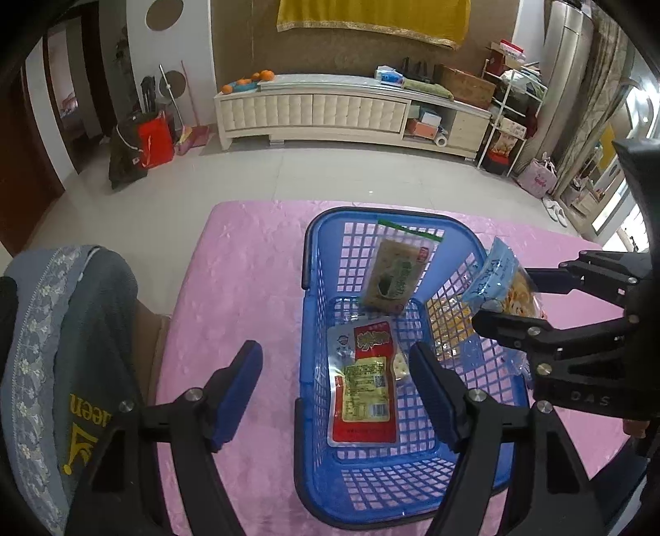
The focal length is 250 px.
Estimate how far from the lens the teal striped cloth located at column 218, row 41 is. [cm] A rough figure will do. not found
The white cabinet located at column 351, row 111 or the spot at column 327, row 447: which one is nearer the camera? spot at column 327, row 447
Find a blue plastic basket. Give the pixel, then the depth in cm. column 314, row 297, 19 centimetres
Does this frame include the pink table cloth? yes
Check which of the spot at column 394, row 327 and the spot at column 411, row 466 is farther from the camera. spot at column 394, row 327
